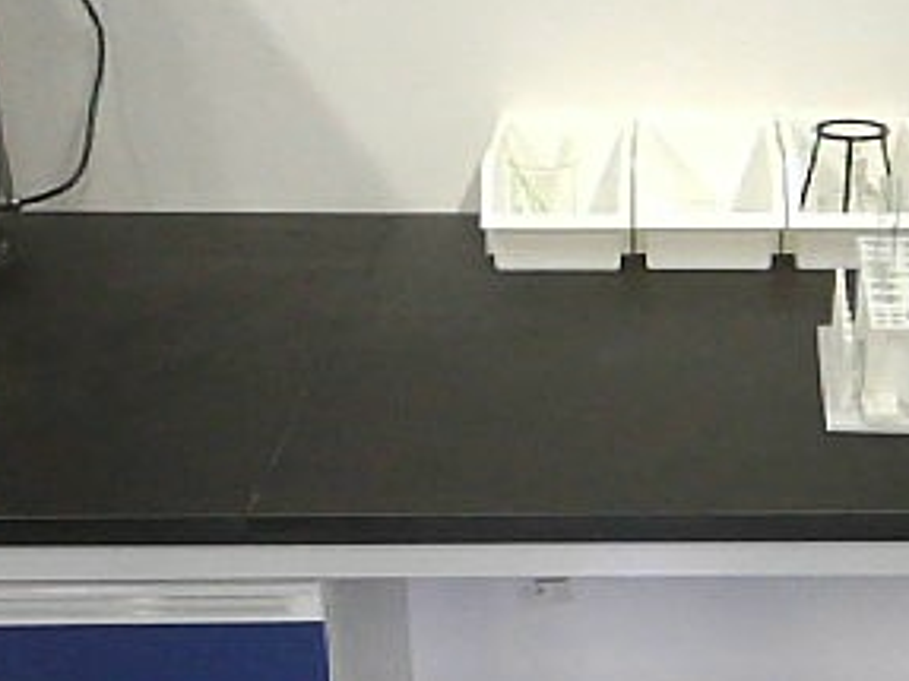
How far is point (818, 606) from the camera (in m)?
1.591
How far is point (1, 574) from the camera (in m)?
1.193
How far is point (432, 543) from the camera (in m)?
1.166
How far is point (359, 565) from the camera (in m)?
1.178
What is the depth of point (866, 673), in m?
1.624
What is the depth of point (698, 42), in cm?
171.7
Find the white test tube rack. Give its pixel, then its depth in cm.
(885, 353), 126.2 cm
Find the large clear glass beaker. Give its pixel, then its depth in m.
(540, 185), 1.724 m
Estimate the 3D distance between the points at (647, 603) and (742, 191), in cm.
48.8
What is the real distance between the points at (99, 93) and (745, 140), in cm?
72.9
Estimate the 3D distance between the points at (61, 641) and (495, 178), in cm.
70.7
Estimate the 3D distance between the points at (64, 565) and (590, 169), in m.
0.794
